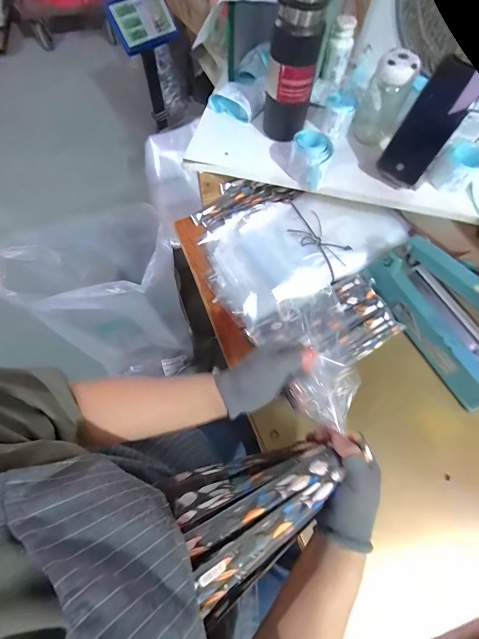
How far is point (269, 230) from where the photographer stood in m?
0.57

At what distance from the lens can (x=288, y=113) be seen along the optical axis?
1.783 feet

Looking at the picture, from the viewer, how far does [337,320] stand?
1.673ft

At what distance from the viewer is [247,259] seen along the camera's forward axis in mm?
558

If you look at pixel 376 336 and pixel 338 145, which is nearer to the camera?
pixel 376 336

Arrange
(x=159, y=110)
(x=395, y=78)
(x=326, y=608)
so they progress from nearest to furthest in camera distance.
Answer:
(x=326, y=608)
(x=395, y=78)
(x=159, y=110)

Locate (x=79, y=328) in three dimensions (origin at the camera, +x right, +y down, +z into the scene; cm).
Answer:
(-37.5, 2.1, 68.0)

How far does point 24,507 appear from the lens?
0.606 feet

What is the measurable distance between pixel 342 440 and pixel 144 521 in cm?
22.2

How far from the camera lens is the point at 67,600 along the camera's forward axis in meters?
0.16

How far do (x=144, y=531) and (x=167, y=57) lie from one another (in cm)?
178.5

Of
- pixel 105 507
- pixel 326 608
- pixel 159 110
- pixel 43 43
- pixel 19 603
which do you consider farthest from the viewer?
pixel 43 43

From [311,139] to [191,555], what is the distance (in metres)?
0.61

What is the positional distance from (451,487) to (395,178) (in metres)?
0.65

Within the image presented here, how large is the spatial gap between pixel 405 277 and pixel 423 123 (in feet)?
0.80

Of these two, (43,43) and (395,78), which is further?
(43,43)

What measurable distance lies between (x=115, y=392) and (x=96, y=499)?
0.463 ft

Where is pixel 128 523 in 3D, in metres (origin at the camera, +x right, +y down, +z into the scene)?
(-0.086, 0.159, 0.226)

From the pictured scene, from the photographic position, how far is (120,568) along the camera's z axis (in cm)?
20.3

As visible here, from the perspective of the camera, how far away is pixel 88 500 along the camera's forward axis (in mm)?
220

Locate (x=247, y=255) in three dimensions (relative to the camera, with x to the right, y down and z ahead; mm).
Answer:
(15, -125, 560)

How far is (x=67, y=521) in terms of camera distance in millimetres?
199

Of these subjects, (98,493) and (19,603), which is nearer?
(19,603)
